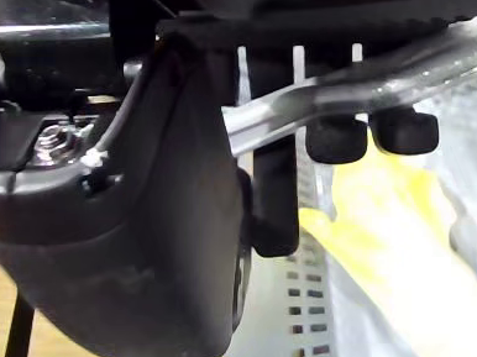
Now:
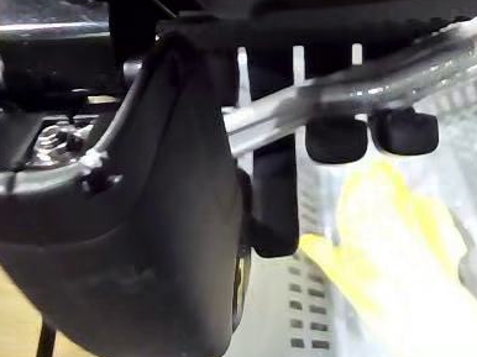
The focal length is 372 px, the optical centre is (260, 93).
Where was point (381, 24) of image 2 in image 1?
on the gripper
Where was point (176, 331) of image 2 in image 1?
on the gripper
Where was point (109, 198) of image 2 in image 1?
on the gripper
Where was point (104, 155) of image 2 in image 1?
on the gripper
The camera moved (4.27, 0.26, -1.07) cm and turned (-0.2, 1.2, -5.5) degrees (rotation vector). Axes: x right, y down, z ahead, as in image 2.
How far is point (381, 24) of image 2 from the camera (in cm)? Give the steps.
Same point in image 1: it moves with the camera, so can't triangulate
Estimated depth ≈ 8.5 cm
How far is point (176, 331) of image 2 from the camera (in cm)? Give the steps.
Same point in image 1: it moves with the camera, so can't triangulate
Estimated depth ≈ 6.8 cm
